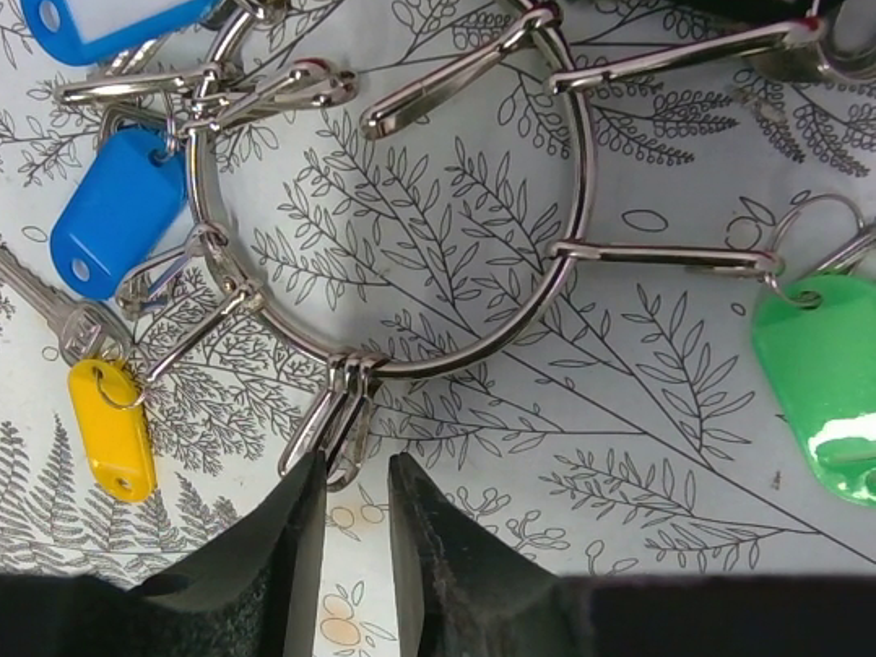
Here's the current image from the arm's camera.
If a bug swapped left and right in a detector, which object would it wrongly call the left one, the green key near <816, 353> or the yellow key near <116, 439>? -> The green key
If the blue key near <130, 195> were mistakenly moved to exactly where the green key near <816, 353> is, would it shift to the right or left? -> Right
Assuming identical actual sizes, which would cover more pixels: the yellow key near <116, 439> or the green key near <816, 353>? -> The green key
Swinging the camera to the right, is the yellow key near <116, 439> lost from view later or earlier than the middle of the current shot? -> Earlier
